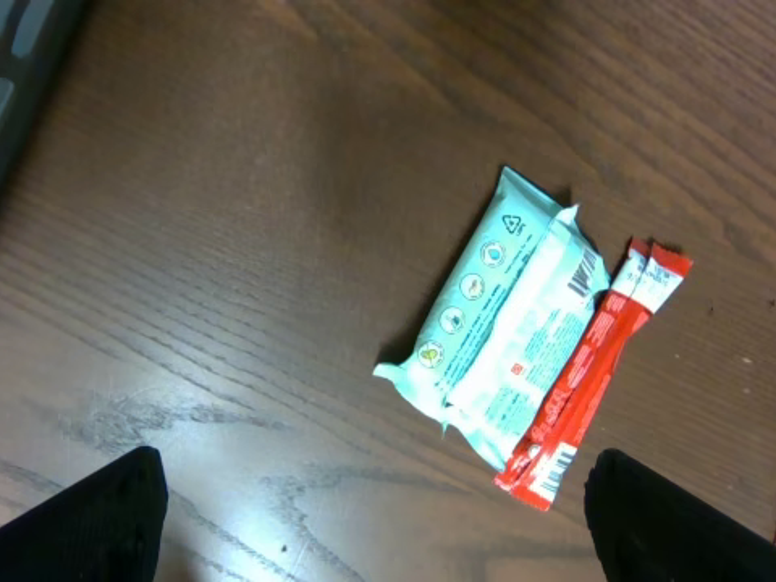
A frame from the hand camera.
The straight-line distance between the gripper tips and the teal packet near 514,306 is 17.5 cm.
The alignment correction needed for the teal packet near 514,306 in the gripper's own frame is 6.9 cm right and 4.5 cm down.
